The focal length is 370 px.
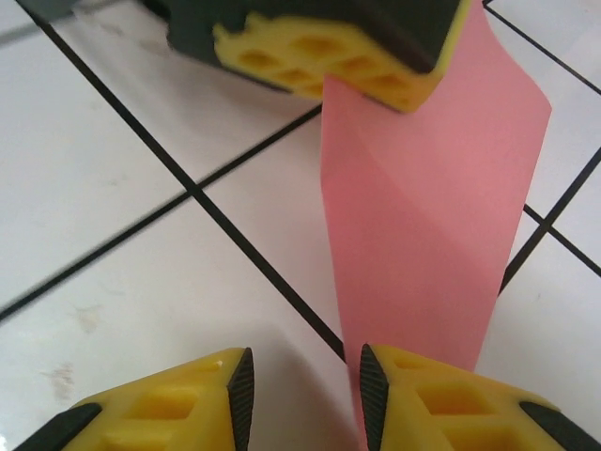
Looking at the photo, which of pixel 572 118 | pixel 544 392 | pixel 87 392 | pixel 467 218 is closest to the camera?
pixel 87 392

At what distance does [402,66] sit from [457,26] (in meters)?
0.015

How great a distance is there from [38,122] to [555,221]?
0.206m

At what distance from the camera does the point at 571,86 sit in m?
0.194

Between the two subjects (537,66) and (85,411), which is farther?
(537,66)

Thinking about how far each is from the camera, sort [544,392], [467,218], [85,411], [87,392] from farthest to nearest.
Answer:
[467,218], [544,392], [87,392], [85,411]

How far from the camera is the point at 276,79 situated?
0.318 ft

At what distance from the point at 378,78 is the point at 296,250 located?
64mm

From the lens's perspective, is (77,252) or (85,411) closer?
(85,411)

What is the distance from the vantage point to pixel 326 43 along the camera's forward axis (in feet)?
0.231

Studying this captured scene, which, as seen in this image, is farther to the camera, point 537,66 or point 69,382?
point 537,66

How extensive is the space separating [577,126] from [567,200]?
49mm

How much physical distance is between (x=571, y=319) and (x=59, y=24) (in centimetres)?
23.5

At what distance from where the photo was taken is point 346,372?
0.115 metres

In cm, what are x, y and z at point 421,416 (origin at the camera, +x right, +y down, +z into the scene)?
(2.0, 3.0, 6.0)

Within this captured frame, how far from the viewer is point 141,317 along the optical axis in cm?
11.2

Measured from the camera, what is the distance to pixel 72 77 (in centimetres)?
14.4

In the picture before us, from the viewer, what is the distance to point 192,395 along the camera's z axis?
70 millimetres

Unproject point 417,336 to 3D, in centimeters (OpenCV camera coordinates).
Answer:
(3.9, 3.6, 12.3)

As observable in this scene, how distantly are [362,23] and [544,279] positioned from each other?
128 millimetres

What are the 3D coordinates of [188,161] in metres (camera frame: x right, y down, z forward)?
(-0.041, -0.025, 0.137)

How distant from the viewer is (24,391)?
0.099 metres

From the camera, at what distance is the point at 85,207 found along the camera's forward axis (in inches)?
4.85
